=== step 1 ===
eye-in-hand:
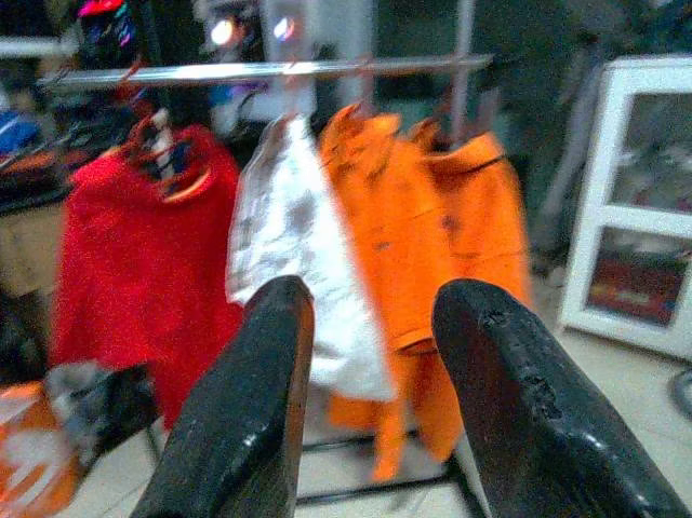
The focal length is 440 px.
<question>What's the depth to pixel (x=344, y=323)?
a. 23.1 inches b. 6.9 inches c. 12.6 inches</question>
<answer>a. 23.1 inches</answer>
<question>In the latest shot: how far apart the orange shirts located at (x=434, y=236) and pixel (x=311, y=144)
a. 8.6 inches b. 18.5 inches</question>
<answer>a. 8.6 inches</answer>
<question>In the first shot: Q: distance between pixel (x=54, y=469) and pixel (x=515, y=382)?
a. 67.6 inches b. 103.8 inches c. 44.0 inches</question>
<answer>c. 44.0 inches</answer>
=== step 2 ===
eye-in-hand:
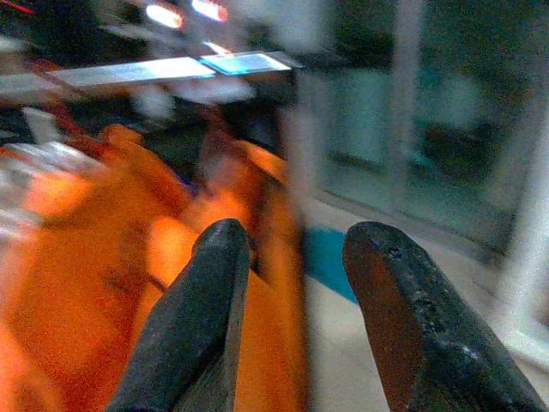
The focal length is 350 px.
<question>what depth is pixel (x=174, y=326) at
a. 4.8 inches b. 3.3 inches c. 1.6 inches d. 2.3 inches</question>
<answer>d. 2.3 inches</answer>
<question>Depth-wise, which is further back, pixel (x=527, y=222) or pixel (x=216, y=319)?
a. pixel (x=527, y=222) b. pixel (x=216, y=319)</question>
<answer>a. pixel (x=527, y=222)</answer>
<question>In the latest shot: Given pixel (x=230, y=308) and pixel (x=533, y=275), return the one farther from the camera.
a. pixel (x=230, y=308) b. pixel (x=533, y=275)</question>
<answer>b. pixel (x=533, y=275)</answer>
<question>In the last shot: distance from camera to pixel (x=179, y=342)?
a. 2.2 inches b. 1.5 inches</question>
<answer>a. 2.2 inches</answer>
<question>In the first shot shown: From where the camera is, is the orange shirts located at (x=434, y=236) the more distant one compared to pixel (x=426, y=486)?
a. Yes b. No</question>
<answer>b. No</answer>
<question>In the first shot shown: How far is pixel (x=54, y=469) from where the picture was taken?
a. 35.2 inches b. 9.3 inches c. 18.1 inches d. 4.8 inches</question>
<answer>a. 35.2 inches</answer>
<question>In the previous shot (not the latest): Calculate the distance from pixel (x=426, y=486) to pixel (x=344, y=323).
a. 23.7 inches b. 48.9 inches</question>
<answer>a. 23.7 inches</answer>
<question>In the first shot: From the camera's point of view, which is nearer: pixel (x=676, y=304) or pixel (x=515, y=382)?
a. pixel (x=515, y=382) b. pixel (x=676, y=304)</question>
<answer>a. pixel (x=515, y=382)</answer>
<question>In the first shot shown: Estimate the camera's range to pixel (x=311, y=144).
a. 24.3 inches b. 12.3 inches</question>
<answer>a. 24.3 inches</answer>
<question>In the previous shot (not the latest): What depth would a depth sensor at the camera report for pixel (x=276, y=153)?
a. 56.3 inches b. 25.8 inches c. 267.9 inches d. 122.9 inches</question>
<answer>b. 25.8 inches</answer>
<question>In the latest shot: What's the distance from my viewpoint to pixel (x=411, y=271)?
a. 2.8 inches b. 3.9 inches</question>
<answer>a. 2.8 inches</answer>
